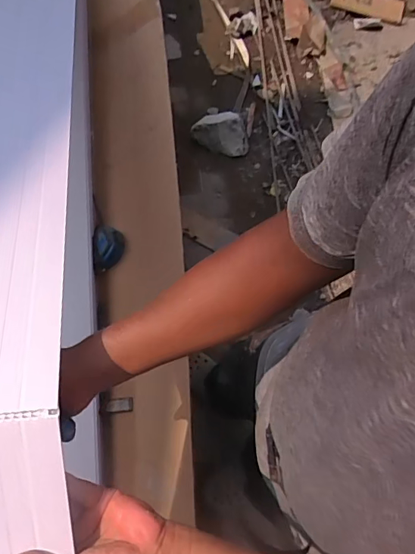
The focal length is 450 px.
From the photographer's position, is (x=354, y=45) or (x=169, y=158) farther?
(x=354, y=45)

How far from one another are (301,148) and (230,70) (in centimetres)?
45.1

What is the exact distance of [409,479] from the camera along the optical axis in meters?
0.31

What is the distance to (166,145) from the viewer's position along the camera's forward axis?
49.12 inches

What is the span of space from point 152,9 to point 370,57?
3.495 ft

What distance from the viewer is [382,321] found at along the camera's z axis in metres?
0.32

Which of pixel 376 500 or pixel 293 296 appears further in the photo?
pixel 293 296

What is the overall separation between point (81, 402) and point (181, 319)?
148 mm

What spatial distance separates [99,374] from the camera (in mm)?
485

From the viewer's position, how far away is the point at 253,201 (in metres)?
1.73

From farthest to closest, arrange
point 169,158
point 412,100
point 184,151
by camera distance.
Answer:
point 184,151, point 169,158, point 412,100

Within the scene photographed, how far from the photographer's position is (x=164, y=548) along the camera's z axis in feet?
1.27

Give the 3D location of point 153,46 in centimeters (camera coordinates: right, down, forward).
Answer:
(-15.2, -61.3, 122.9)

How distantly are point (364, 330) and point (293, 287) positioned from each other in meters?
0.14

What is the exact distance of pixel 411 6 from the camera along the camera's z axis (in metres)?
2.01

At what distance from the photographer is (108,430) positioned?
0.89 metres

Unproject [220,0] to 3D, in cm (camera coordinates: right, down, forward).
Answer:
(3.8, -115.8, 198.7)

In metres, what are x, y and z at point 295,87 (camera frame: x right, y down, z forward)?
(0.324, -0.728, 1.854)

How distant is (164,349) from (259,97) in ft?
5.28

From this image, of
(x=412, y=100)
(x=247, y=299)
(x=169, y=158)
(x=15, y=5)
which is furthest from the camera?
(x=169, y=158)

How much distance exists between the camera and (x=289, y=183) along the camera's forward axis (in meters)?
1.75

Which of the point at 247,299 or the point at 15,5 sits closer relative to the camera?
the point at 247,299

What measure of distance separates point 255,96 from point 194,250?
2.359 ft
